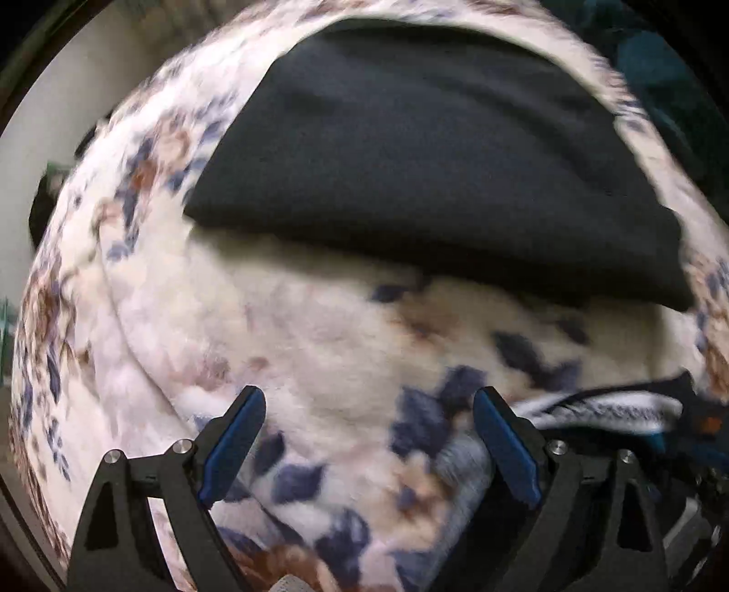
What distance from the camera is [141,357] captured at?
0.12m

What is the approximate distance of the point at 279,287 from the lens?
0.13m

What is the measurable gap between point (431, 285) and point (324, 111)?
0.12 m

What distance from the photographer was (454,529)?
90 mm

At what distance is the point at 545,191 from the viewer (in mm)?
104

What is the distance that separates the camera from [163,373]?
0.12m

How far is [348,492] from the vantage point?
103mm

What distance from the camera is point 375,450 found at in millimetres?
109

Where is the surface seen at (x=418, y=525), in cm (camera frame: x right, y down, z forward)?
(2.4, 9.9, 9.7)

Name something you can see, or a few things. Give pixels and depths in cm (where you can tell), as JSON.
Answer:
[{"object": "folded black garment", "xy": [433, 150], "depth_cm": 11.6}, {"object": "pale wall", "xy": [46, 123]}]

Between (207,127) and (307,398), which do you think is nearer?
(307,398)

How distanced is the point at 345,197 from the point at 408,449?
0.372 ft

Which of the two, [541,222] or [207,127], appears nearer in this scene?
[541,222]

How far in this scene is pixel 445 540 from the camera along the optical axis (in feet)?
0.29

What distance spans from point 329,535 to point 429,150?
0.19 metres

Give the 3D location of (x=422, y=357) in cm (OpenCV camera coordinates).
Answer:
(2.5, 2.1, 11.8)

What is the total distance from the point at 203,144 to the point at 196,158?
17 millimetres
